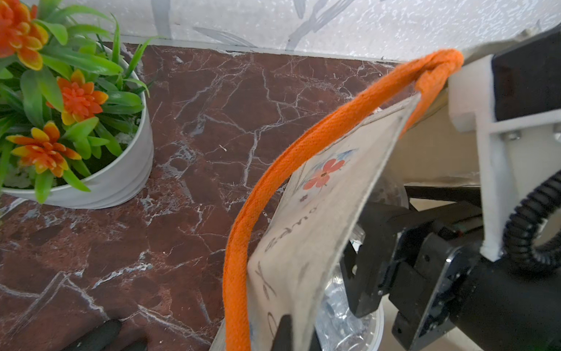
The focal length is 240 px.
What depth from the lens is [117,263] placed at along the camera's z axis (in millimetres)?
269

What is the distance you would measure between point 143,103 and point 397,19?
0.453m

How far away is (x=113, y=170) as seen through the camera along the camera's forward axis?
198 mm

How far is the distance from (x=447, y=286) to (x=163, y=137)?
13.06 inches

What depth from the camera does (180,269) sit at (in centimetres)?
28.1

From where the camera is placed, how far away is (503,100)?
0.100 m

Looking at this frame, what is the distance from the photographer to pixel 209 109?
14.14 inches

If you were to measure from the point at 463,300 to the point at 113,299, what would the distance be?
30.6 cm

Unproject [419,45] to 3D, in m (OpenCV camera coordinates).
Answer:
(0.295, -0.257, 0.512)

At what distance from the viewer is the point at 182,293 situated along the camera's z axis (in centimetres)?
27.3

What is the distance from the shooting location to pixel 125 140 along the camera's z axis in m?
0.209

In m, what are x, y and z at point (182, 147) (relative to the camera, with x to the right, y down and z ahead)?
(-0.127, -0.033, 0.331)

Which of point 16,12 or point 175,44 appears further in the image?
point 175,44

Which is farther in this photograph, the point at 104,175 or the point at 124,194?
the point at 124,194

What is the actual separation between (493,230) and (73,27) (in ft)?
0.777

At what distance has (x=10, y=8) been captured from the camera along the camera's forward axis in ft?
0.401

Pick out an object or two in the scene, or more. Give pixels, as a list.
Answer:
- orange strap [288, 161]

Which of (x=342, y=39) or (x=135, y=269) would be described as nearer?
(x=135, y=269)
